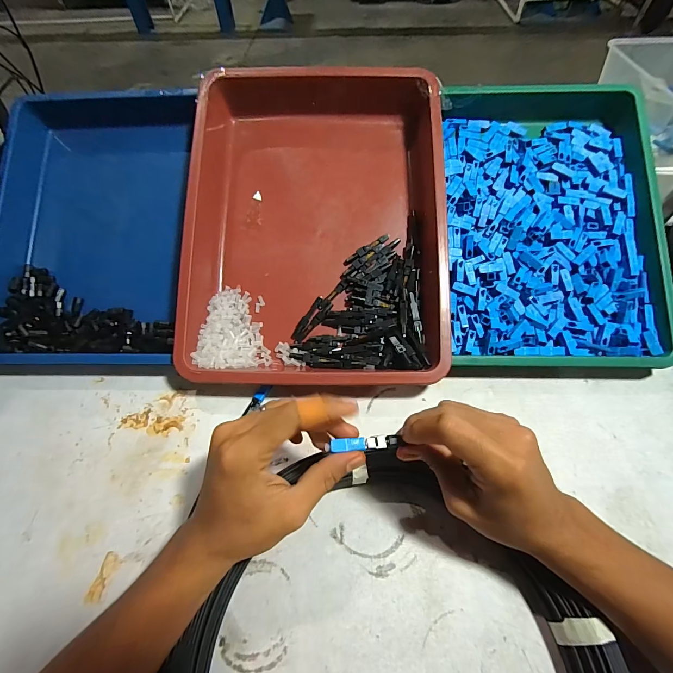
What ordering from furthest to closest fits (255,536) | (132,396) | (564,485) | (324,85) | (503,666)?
(324,85) → (132,396) → (564,485) → (503,666) → (255,536)

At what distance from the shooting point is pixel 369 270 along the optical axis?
38.0 cm

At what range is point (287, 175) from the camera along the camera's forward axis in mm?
413

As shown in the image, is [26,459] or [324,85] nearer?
[26,459]

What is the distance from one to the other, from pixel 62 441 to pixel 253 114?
0.418 metres

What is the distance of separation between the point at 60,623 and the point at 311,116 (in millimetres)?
544

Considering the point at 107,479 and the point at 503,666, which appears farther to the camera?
the point at 107,479

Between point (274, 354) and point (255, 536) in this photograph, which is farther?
point (274, 354)

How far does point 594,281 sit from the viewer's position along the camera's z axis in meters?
0.359

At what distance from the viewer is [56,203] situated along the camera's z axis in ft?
1.401

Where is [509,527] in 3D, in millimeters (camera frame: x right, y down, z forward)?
(108, 119, 212)

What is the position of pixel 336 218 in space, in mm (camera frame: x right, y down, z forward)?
(0, -139, 403)

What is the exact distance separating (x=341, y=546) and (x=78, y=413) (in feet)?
0.946

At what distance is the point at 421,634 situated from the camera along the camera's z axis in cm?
24.7

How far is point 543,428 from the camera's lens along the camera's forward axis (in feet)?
1.076

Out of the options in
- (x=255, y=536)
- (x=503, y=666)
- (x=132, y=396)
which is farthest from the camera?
(x=132, y=396)

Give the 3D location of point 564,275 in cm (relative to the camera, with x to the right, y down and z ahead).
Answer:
(24.5, -6.5, 36.5)

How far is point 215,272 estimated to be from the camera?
38.2 centimetres

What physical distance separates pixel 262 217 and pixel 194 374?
0.200 metres

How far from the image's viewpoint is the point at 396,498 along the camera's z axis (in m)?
0.298

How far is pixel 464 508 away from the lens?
22.9cm

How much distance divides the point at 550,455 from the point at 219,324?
34.9 cm

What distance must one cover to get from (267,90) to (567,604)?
557 millimetres
